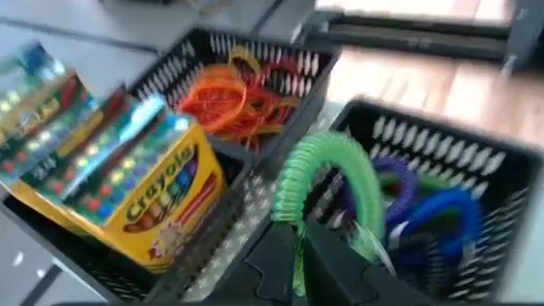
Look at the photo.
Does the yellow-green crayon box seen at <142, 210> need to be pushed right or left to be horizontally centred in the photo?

right

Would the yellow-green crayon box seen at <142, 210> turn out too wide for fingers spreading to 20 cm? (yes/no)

No.

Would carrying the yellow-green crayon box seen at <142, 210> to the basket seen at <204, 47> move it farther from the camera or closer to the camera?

farther

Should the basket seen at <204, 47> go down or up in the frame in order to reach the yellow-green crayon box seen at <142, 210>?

down

